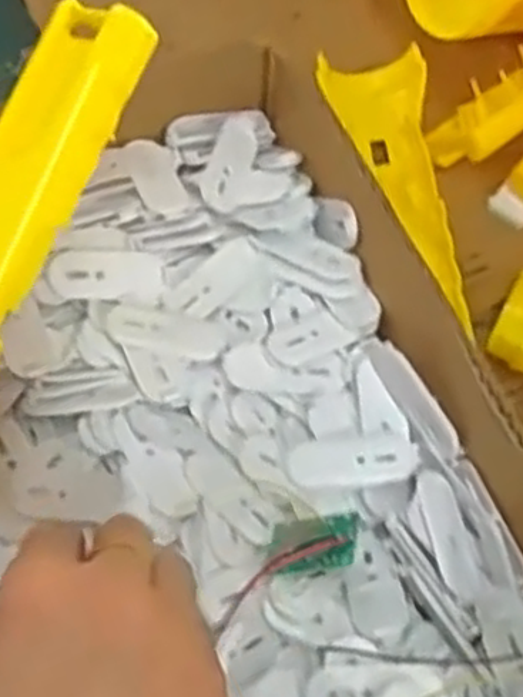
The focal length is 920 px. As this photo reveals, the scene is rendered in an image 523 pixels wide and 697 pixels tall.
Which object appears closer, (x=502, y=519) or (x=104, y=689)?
(x=104, y=689)

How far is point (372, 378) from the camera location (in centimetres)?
37.7

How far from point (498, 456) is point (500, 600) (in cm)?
5.0

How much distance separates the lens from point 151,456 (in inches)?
14.48

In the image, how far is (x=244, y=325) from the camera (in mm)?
387

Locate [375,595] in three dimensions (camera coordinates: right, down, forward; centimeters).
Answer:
(4.2, 9.2, 34.4)

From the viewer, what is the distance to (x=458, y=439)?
0.356m

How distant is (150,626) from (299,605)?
0.295 ft

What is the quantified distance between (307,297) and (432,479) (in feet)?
0.299

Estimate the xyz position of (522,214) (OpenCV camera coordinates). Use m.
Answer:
(0.126, -0.065, 0.461)

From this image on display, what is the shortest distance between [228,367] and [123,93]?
0.380 feet

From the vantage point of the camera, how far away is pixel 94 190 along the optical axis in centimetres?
39.8

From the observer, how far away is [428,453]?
366mm

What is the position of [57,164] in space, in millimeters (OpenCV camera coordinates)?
(-70, -62, 310)

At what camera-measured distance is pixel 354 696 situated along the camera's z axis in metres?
0.318

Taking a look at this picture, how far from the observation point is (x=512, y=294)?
437 mm

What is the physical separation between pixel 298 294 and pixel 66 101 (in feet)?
0.416

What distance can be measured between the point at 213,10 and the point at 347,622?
0.332 meters

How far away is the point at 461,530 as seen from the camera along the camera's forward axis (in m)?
0.349
